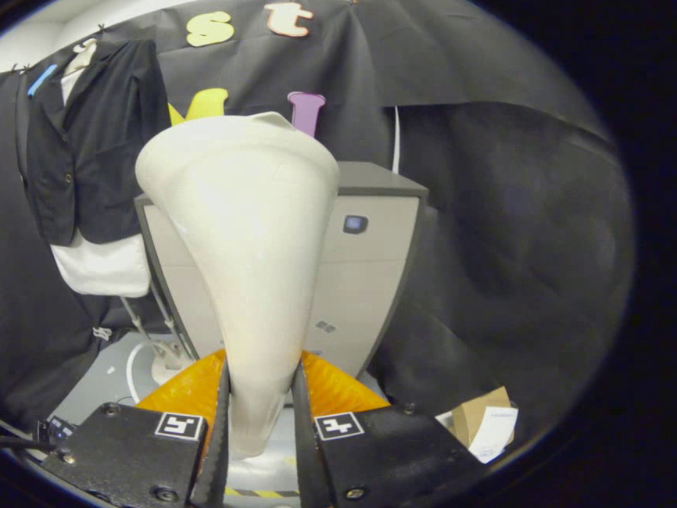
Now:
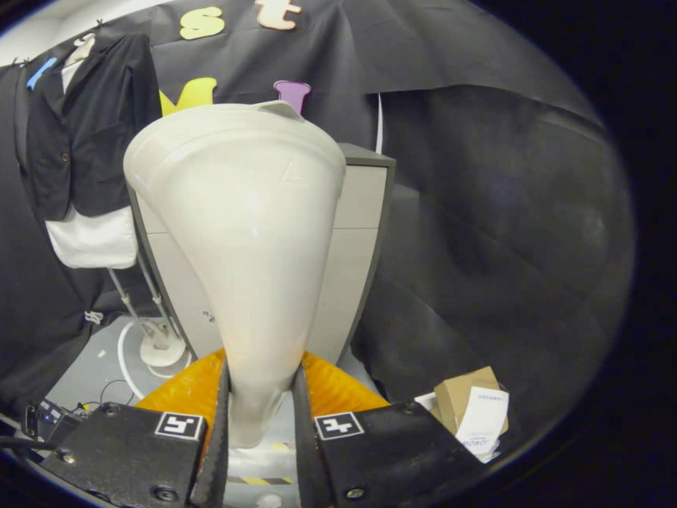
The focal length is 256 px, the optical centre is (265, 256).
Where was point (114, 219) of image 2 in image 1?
[124, 246]
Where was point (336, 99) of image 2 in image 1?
[352, 112]
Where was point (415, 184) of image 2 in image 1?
[434, 202]
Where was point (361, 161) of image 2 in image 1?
[393, 191]
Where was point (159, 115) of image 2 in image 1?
[167, 127]
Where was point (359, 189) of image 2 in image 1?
[387, 219]
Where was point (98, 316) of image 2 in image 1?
[106, 333]
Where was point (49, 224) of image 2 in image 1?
[54, 249]
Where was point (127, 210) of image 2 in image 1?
[138, 237]
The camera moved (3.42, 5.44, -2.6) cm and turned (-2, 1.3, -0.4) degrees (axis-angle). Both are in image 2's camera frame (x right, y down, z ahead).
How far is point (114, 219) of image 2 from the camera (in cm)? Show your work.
In image 1: (124, 246)
Lens distortion: too large to triangulate
Estimated depth ≈ 50.3 cm
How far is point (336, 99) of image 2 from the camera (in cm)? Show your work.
In image 1: (352, 112)
Lens distortion: too large to triangulate
Estimated depth ≈ 74.8 cm
